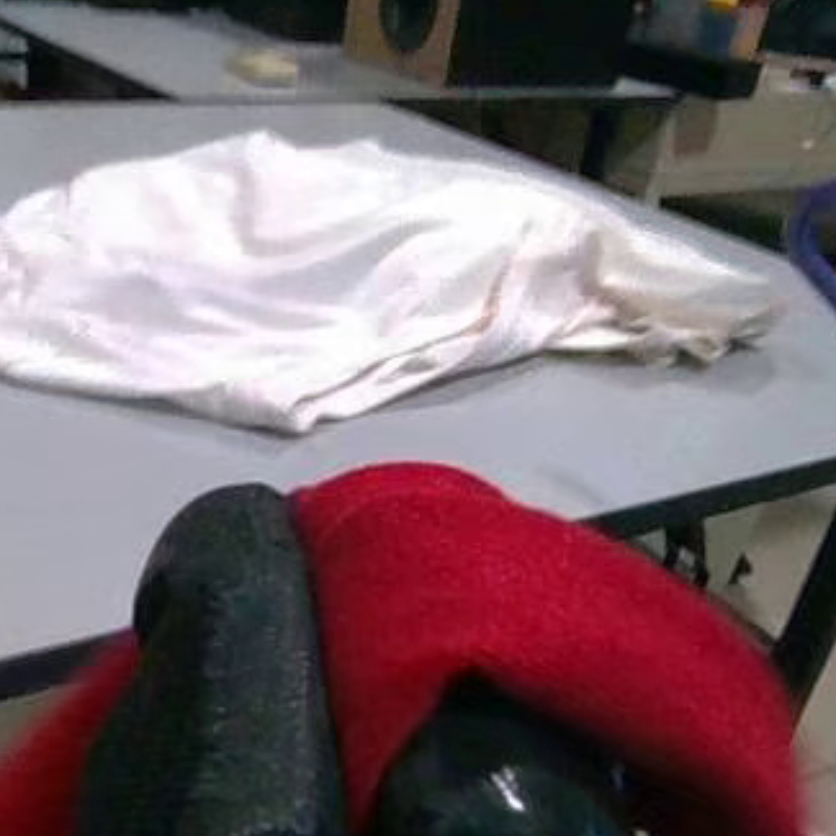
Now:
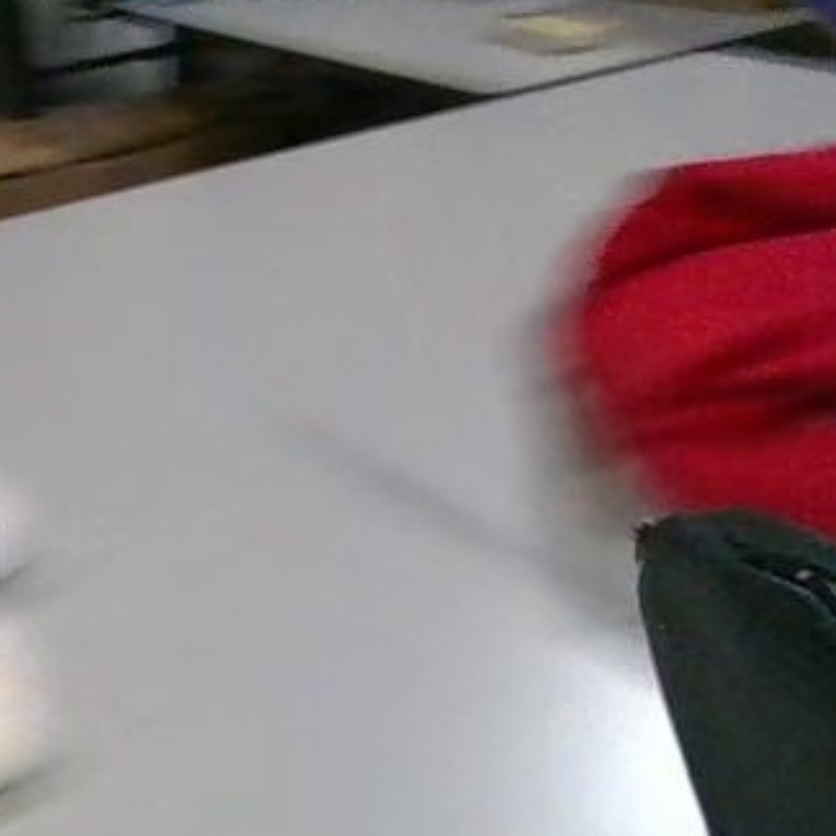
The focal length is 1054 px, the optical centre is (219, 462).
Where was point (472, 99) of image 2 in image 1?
[166, 101]
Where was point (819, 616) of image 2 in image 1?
on the gripper
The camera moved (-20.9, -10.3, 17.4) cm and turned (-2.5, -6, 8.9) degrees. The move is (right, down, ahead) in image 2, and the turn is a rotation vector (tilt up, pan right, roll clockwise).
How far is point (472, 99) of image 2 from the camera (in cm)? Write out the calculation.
Match in image 1: (166, 101)
Lens distortion: small
With the camera's turn undone = (166, 101) rotated by (2.5, 6, -8.9) degrees = (216, 54)
Parallax in x = 216 − 472 = -256 px
Pixels from centre = 216 − 219 = -3 px
Depth = (focal length × move right − pixels from centre × move ahead) / parallax = (1054 × (-20.9) − (-3) × 17.4) / (-256) = (-22028.6 − (-52.2)) / (-256) = -21976.4 / (-256) = 85.8 cm
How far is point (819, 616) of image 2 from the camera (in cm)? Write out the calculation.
Match in image 1: it moves with the camera, so can't triangulate
Estimated depth ≈ 7.4 cm
